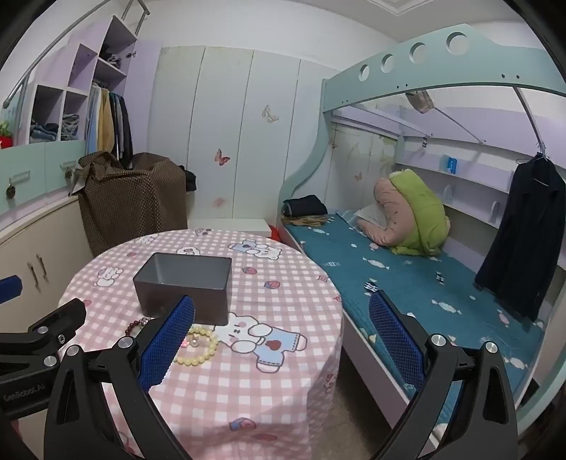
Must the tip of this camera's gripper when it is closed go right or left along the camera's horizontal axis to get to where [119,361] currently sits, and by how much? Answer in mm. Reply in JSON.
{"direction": "left", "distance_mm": 55}

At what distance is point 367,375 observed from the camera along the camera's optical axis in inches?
24.12

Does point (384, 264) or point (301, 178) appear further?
point (301, 178)

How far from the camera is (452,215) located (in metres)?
1.331

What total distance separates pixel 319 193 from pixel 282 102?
852mm

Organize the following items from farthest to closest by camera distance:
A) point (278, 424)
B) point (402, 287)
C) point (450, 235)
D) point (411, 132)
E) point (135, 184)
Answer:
point (411, 132)
point (450, 235)
point (402, 287)
point (135, 184)
point (278, 424)

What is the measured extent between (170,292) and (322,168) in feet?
5.802

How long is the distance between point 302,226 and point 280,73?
50.40 inches

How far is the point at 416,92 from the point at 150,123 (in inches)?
70.29

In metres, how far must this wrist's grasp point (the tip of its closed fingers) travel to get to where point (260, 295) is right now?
0.266

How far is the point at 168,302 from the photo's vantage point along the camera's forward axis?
278mm

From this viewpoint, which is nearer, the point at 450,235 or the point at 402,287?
the point at 402,287

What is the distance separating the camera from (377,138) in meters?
1.814

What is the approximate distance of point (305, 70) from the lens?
145.9 centimetres

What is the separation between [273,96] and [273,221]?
106.7 cm

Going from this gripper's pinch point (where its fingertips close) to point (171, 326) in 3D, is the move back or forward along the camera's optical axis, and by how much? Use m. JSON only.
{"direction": "back", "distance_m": 0.046}

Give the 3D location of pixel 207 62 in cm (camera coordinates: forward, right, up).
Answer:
(126.6, -56.3, 137.6)

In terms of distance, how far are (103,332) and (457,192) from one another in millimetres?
1993

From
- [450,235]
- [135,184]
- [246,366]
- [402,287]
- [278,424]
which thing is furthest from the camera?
[450,235]

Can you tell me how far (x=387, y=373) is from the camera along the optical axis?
0.521 metres

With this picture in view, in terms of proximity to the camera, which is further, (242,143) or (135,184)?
(242,143)

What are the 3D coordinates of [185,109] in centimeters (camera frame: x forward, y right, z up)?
(138.7, -72.3, 97.4)

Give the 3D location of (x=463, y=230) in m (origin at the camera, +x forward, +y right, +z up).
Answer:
(1.239, 1.428, 0.035)

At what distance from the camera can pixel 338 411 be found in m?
0.670

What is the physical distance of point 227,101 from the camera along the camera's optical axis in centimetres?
144.6

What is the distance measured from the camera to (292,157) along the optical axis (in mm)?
1739

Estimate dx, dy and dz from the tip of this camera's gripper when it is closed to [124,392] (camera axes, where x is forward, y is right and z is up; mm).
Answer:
(-90, -46, -9)
